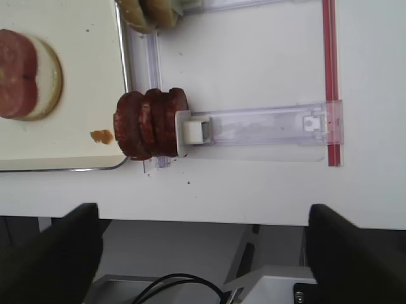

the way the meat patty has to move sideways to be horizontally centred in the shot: right.
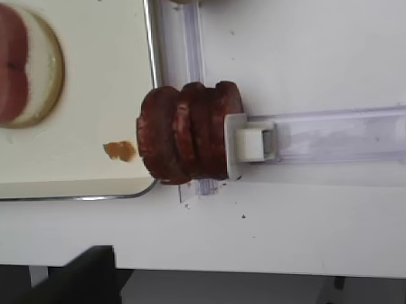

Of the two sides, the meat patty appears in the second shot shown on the left.
